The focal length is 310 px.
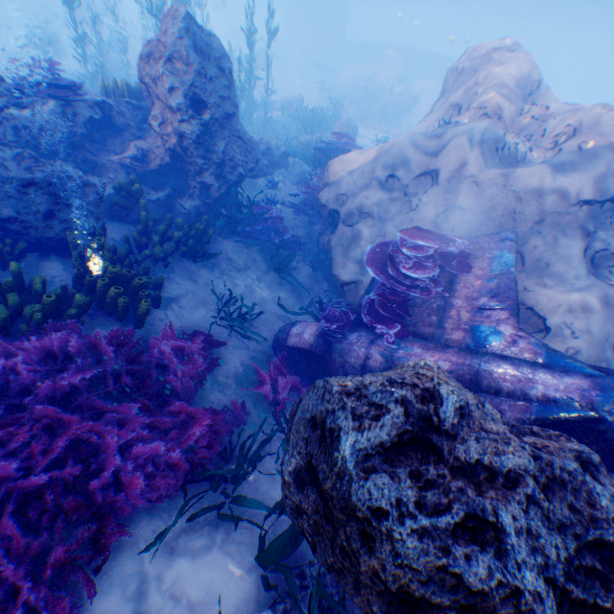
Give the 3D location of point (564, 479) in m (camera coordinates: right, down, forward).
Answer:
(1.66, 1.11, 1.97)

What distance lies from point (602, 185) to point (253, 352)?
704cm

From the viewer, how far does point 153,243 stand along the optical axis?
652 centimetres

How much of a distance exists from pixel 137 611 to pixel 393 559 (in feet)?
8.68

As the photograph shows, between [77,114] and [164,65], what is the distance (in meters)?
2.46

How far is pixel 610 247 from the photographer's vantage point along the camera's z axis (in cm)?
529

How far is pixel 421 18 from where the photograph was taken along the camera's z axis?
58062mm

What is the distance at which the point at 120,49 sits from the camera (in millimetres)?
16469

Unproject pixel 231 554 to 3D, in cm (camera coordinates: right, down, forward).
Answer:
(-86, 282, 351)

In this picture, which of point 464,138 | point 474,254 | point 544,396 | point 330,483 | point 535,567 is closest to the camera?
point 535,567

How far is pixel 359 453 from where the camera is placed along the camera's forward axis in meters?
2.11

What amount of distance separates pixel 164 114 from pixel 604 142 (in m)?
8.95

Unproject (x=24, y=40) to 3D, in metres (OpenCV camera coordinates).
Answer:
(-25.48, -24.01, 27.69)

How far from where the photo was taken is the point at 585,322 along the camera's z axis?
15.8 ft

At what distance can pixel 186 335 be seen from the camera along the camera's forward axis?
5.77 meters

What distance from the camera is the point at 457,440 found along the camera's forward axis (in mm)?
2201

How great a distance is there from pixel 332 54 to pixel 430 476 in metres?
51.5

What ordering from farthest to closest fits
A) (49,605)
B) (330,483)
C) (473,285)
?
(473,285)
(49,605)
(330,483)

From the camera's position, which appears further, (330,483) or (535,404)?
(535,404)

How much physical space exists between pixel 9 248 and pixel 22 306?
151cm

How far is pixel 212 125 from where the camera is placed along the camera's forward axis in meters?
7.36

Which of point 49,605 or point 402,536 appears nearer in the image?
point 402,536

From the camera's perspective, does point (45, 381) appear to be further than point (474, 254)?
No
